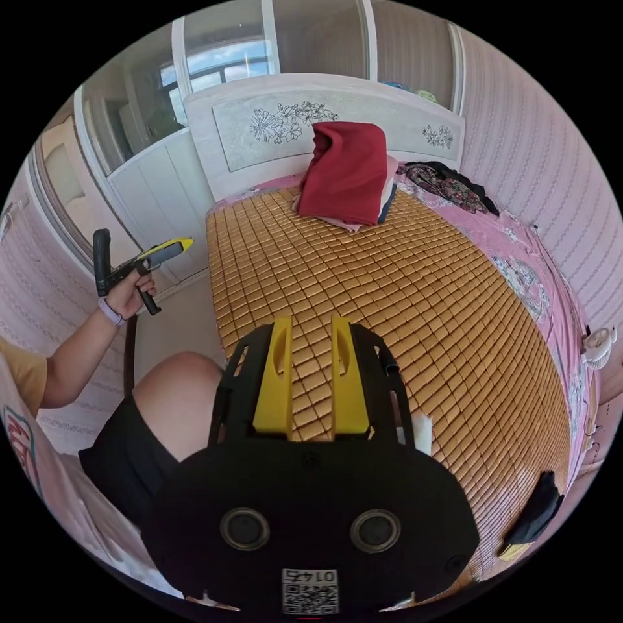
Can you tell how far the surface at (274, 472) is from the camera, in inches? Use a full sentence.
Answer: The surface at (274, 472) sits 1.6 in from the camera.
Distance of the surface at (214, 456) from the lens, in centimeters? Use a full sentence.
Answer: The distance from the camera to the surface at (214, 456) is 4.2 cm.
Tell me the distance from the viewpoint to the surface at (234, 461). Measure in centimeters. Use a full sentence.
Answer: The distance from the camera to the surface at (234, 461) is 4.2 cm.
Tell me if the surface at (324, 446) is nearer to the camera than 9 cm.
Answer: yes
